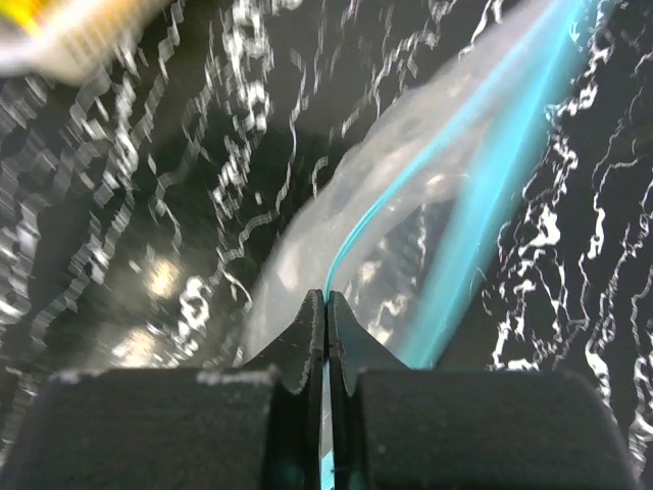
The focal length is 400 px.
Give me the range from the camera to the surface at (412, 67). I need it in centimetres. ~39.8 centimetres
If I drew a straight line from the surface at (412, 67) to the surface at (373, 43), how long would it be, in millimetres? ~46 millimetres
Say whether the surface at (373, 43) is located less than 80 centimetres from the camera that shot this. Yes
